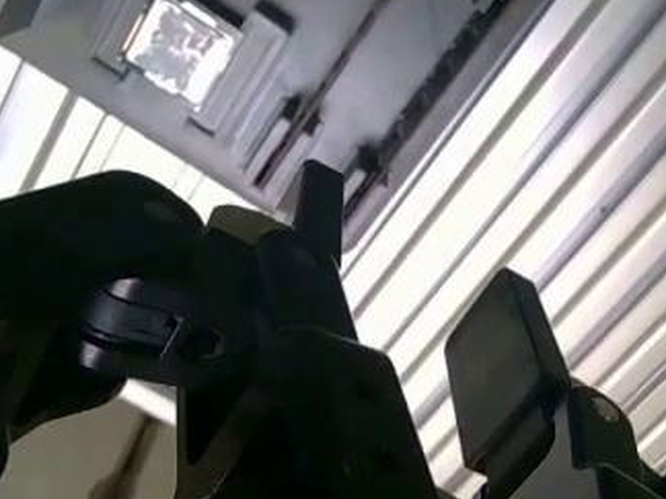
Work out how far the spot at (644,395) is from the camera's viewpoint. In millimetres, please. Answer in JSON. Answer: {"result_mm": 390}
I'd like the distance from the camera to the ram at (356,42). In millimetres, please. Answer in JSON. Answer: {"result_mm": 322}
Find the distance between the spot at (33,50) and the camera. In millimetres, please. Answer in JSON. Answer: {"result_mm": 337}
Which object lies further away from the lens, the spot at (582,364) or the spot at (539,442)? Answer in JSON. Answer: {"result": "spot at (582,364)"}
